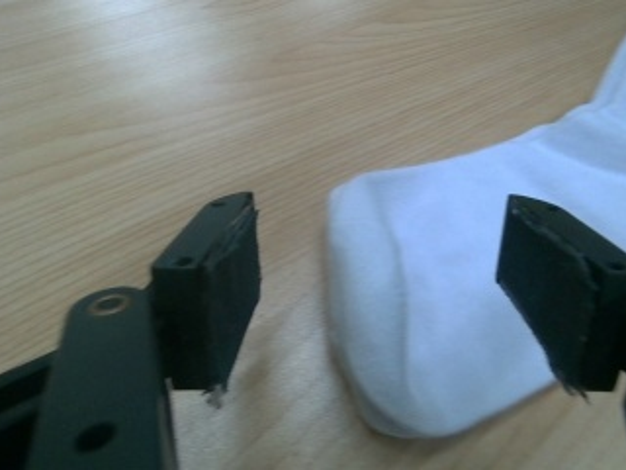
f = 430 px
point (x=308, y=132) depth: 175 millimetres
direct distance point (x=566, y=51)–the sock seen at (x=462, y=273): 159 millimetres
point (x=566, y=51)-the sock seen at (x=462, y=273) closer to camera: the sock seen at (x=462, y=273)
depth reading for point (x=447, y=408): 112 millimetres
